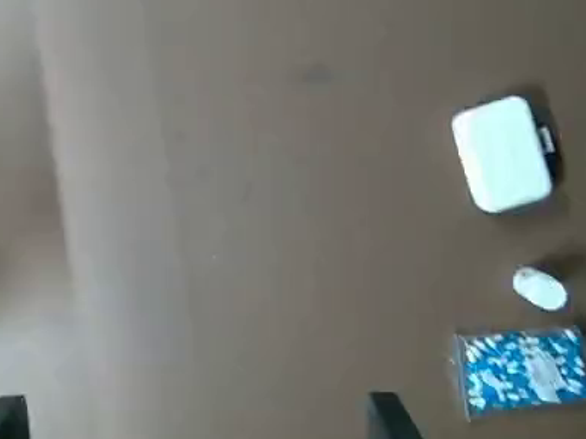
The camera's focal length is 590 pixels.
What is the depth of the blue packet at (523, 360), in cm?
63.4
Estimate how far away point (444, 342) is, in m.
0.646
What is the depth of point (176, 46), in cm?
64.9
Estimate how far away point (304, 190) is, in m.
0.648
